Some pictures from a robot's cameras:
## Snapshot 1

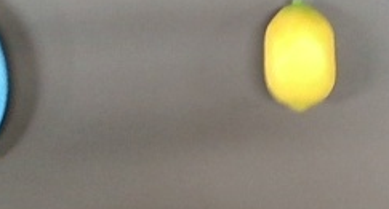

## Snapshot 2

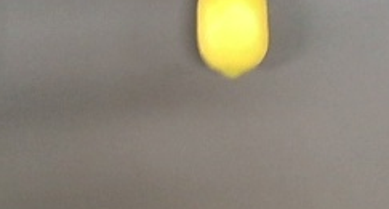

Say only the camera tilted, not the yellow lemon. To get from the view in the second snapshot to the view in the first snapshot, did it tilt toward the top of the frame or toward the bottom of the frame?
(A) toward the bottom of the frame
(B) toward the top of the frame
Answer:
B
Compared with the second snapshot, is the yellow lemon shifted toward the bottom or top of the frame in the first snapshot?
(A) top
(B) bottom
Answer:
B
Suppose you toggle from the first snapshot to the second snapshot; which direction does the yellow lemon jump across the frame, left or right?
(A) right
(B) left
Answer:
B
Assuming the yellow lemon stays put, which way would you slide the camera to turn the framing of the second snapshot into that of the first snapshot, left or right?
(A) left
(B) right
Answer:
A
